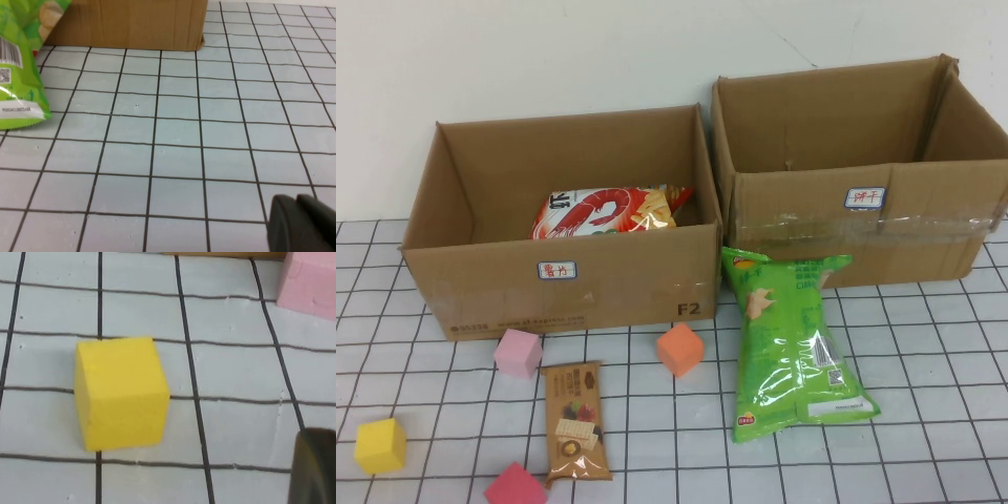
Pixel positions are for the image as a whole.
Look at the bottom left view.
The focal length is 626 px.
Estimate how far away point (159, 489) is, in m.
0.285
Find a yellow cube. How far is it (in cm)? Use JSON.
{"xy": [122, 392], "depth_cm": 27.8}
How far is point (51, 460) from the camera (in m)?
0.293
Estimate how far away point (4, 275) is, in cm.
39.7
